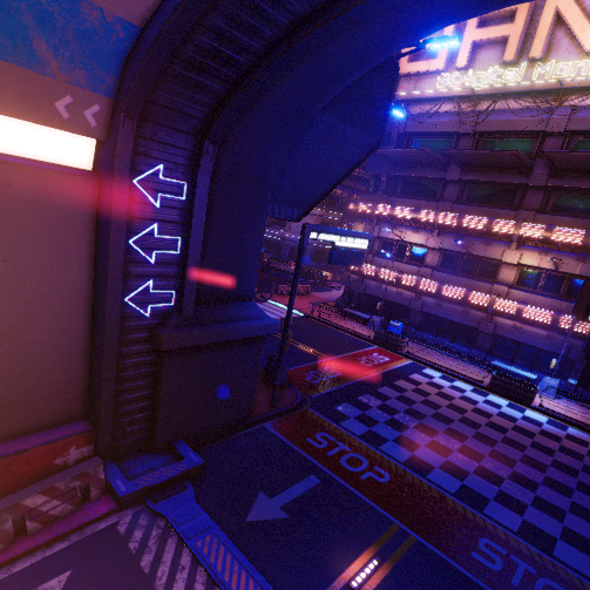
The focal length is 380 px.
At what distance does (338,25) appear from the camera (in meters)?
6.97

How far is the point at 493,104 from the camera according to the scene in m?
25.3

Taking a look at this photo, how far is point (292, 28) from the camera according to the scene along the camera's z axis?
736cm

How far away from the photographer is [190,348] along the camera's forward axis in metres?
10.7

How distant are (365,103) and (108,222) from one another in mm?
9924

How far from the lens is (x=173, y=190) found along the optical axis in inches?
371

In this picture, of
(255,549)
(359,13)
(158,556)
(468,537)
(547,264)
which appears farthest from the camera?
(547,264)

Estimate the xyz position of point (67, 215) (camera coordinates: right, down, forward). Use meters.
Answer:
(-5.13, -1.77, 8.22)

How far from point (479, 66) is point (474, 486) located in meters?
24.6

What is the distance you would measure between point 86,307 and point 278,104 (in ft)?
23.3

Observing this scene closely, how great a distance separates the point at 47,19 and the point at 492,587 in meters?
14.8

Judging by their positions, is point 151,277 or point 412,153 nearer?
point 151,277

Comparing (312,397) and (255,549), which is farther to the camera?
(312,397)

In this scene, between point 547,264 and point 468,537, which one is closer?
point 468,537

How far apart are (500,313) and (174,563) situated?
2434 centimetres

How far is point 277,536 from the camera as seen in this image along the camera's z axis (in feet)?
29.5

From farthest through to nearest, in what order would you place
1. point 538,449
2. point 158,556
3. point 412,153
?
point 412,153 > point 538,449 > point 158,556

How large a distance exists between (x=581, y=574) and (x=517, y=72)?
25088 millimetres

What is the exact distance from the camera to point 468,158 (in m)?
24.8

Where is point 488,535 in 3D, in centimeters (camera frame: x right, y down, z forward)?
(546, 686, 1065)

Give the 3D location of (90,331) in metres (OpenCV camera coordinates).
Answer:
(-5.27, 0.95, 9.27)

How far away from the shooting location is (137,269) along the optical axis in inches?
363

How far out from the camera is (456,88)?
999 inches
